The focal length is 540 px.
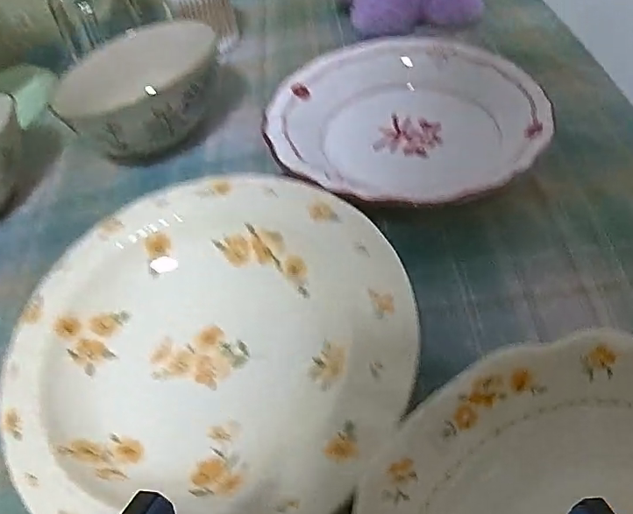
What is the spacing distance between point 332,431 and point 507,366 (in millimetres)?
72

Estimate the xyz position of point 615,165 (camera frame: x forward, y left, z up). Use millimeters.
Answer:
(309, -191, 67)

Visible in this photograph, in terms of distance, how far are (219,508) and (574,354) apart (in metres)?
0.152

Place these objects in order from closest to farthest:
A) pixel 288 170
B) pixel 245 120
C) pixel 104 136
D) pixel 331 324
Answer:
pixel 331 324 → pixel 288 170 → pixel 104 136 → pixel 245 120

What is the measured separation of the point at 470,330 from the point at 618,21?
0.575 metres

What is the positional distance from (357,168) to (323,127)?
45 millimetres

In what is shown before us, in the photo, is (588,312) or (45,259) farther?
(45,259)

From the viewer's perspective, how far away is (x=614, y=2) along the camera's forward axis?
1.820ft

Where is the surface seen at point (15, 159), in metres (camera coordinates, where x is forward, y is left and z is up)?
(0.361, 0.228, 0.082)

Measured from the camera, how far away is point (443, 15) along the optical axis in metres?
0.431

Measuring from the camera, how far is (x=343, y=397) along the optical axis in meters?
0.203

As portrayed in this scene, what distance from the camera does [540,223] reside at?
28.5 centimetres

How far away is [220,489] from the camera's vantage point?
20.0 centimetres

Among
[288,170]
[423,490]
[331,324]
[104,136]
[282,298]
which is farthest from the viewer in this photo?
[104,136]

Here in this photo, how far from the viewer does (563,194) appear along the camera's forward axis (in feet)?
0.974

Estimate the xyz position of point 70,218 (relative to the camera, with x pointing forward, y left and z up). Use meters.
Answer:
(0.357, 0.175, 0.033)

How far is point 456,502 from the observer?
7.13 inches

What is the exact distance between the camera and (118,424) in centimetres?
23.7

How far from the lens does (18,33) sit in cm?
54.8

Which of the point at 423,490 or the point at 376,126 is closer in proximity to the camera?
the point at 423,490

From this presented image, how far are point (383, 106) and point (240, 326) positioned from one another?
0.190 m

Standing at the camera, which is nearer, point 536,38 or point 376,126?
point 376,126

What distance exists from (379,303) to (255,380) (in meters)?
0.068
